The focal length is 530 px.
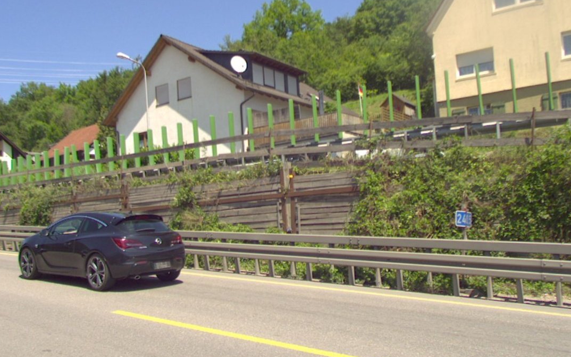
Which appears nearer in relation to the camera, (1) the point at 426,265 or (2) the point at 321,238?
(1) the point at 426,265

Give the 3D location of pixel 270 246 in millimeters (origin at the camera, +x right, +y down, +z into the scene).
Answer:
(-370, 1608, 12841)

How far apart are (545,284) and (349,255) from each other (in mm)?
3295

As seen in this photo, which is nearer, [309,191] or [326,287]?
[326,287]

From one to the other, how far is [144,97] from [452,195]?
28991mm

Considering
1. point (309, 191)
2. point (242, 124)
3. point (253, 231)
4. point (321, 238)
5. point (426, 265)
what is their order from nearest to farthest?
point (426, 265) → point (321, 238) → point (309, 191) → point (253, 231) → point (242, 124)

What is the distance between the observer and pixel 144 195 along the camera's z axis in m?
15.9

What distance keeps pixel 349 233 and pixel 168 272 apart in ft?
15.3

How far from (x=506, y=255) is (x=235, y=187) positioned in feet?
21.8

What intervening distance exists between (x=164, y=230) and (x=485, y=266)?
5225 millimetres

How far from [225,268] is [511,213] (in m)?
5.27

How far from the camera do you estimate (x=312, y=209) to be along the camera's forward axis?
40.2ft

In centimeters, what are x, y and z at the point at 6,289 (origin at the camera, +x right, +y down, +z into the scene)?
(-558, 215, 1016)

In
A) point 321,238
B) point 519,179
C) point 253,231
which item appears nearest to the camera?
point 519,179

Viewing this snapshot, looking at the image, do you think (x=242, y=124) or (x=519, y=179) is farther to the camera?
(x=242, y=124)

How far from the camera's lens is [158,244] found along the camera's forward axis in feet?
28.2

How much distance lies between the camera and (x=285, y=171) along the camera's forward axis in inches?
498

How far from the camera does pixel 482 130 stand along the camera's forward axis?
12.2 m

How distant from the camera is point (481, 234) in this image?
9893mm

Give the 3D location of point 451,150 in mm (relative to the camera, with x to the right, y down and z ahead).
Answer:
(3679, -600, 12156)

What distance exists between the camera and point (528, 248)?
842 centimetres

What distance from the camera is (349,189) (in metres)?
11.7

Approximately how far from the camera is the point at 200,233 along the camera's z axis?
8.82 metres
